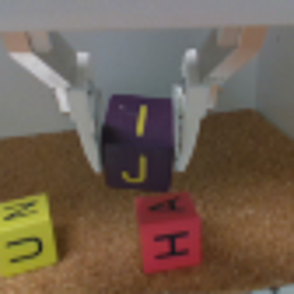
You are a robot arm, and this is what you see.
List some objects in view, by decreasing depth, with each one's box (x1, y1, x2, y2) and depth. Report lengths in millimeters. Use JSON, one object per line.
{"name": "yellow letter block", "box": [0, 196, 56, 276], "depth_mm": 218}
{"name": "red letter block", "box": [136, 192, 200, 273], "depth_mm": 207}

